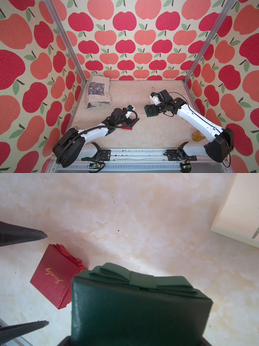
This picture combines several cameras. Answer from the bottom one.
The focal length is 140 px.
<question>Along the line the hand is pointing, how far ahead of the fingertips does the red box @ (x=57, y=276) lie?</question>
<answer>~16 cm.</answer>
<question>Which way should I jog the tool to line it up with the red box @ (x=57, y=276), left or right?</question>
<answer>Left.</answer>
